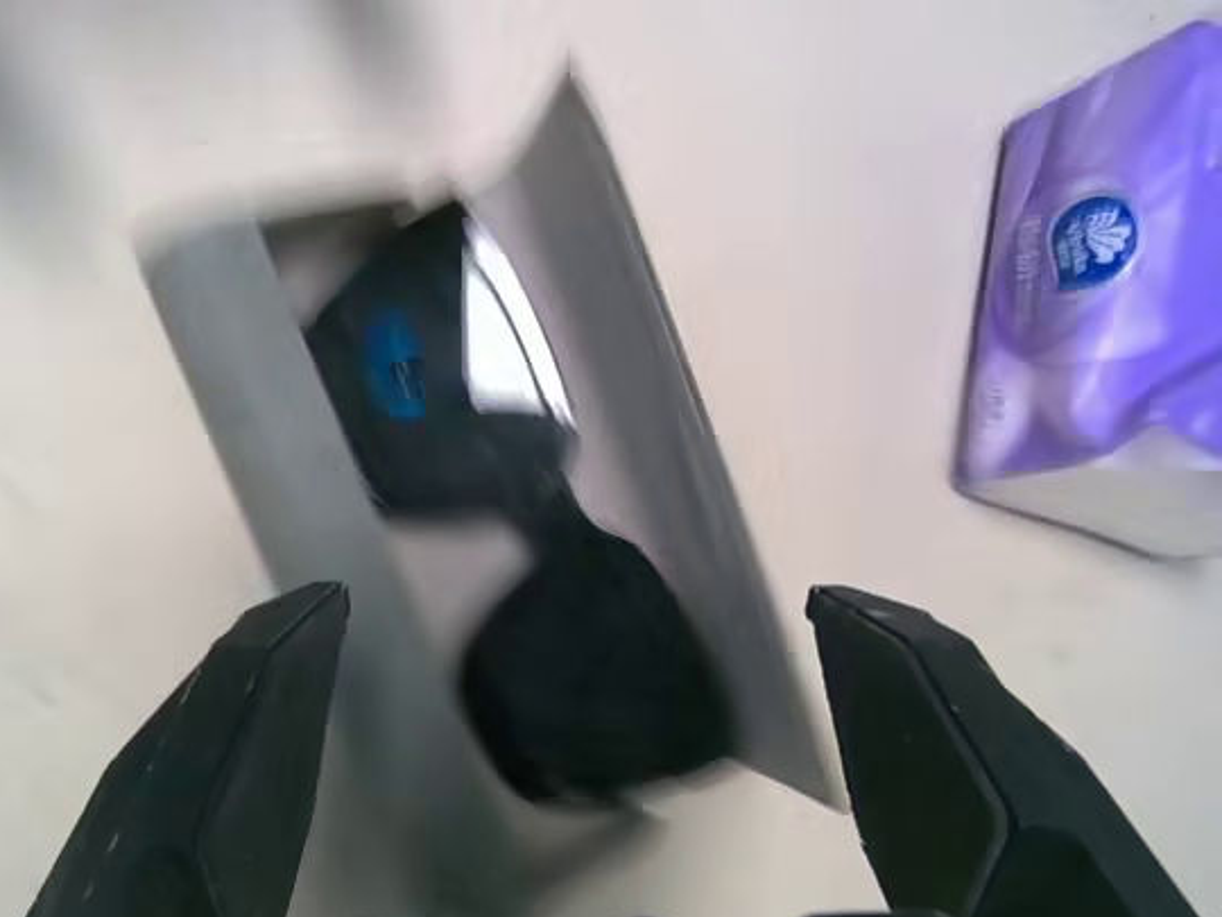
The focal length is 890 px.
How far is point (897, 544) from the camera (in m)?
0.251
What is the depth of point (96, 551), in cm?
17.3
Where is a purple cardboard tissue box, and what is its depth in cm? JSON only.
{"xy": [1094, 413], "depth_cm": 22.0}
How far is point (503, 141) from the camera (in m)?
0.212
